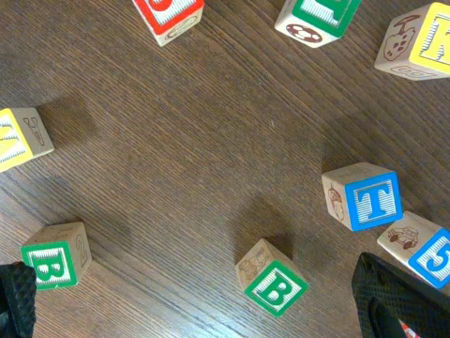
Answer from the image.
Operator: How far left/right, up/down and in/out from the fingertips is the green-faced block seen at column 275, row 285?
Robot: right: 0.056 meters, then down: 0.074 meters, then forward: 0.065 meters
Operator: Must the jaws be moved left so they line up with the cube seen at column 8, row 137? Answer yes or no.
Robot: yes
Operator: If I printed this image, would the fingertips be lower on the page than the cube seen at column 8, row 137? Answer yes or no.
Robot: yes
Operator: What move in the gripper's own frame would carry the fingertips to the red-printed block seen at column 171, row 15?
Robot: left: 0.006 meters, then up: 0.075 meters, then forward: 0.103 meters
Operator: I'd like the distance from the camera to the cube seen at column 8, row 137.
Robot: approximately 0.168 meters
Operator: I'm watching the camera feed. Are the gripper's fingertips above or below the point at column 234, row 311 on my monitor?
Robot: above
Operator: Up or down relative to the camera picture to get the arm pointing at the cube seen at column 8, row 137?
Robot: up
